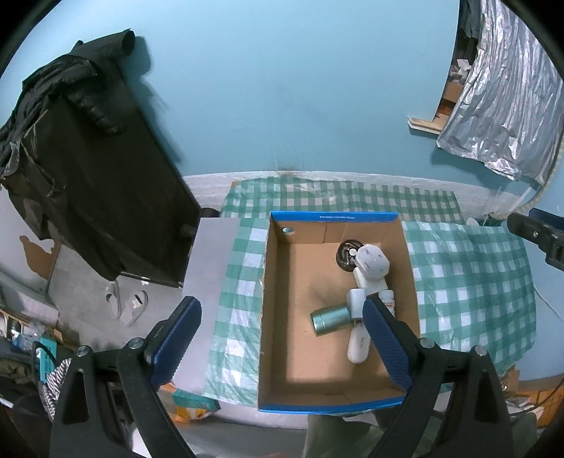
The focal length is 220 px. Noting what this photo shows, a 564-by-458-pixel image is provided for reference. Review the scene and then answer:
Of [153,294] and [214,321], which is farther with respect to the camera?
[153,294]

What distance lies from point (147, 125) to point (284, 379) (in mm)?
921

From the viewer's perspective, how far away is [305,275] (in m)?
0.398

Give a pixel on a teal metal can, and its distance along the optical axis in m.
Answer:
[330, 320], 0.316 m

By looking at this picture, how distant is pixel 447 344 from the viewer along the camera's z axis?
29.3cm

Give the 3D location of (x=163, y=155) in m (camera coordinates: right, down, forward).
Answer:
(-0.507, -0.352, 0.789)

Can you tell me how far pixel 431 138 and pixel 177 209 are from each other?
45.46 inches

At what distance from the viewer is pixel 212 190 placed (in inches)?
41.11

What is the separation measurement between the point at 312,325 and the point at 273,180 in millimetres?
713

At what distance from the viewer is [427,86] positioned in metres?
0.448

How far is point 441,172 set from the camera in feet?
2.510

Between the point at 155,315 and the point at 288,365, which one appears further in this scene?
the point at 155,315

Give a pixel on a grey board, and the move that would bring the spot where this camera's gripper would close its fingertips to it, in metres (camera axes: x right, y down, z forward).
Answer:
[208, 278], offset (-0.144, 0.049, 0.280)

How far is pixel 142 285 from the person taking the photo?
1.149m

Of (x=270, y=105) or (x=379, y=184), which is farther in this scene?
(x=379, y=184)

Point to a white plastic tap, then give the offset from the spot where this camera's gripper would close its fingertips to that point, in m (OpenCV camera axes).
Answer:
[370,266], offset (0.153, 0.015, 0.212)

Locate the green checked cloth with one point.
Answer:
[469,278]

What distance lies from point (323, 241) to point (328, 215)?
8.7 centimetres

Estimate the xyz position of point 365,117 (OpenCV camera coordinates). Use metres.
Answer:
(0.291, -0.413, 0.624)

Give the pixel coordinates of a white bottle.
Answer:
(388, 299)

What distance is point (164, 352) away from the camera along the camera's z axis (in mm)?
69

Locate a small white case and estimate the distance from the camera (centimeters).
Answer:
(359, 347), 30.4 centimeters

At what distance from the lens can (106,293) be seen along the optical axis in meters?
1.081
